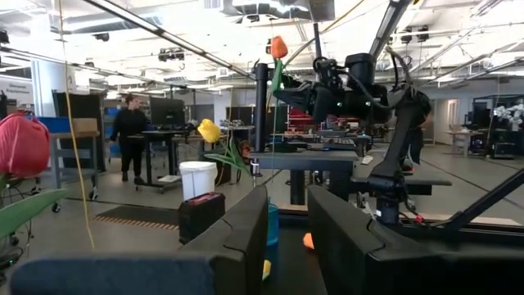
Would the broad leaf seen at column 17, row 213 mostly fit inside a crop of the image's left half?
Yes.
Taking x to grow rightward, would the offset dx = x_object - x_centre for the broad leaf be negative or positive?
Negative.
